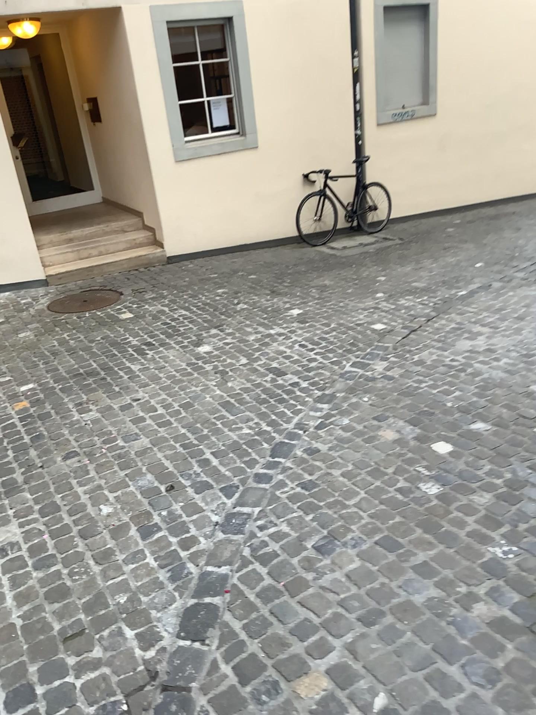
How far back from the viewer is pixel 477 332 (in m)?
4.46

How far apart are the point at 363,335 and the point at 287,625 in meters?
2.88

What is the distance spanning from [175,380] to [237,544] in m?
1.74

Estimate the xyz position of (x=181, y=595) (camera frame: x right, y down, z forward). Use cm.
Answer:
(-31, 88, 213)

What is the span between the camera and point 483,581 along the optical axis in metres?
2.05

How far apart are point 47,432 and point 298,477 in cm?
152

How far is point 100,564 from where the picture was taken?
7.60 ft

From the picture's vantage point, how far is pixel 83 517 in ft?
8.59

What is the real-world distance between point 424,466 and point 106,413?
73.3 inches

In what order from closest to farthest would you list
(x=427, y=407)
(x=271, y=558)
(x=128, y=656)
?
(x=128, y=656) < (x=271, y=558) < (x=427, y=407)

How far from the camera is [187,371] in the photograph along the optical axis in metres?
4.05

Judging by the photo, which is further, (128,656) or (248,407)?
(248,407)

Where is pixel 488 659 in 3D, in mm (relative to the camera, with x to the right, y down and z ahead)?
(649, 905, 1740)

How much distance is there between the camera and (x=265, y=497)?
267 cm

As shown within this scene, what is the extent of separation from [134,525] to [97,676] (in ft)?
2.45

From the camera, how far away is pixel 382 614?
1.94m

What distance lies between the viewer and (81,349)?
4598 millimetres

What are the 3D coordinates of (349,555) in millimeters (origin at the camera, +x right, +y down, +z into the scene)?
(309, 774, 2234)

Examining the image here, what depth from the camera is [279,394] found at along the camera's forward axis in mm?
3672

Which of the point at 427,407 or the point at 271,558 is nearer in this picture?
the point at 271,558

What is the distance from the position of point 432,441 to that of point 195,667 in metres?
1.66

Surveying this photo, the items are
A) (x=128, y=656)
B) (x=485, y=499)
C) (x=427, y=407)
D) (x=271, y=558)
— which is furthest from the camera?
(x=427, y=407)
